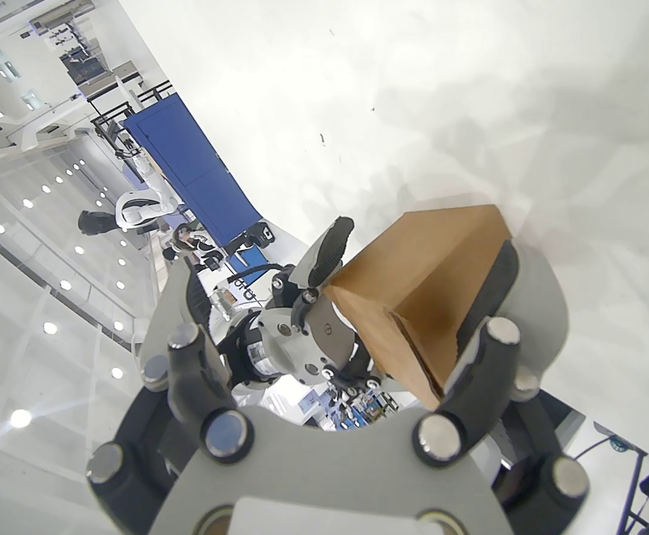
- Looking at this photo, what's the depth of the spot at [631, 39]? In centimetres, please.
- 6.3 cm
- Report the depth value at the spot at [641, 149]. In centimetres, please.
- 7.9 cm
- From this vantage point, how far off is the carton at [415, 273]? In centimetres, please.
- 13.1 cm
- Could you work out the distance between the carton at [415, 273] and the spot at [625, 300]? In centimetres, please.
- 8.8 cm
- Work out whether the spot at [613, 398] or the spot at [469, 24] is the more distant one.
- the spot at [613, 398]
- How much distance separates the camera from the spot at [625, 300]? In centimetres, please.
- 11.6 cm
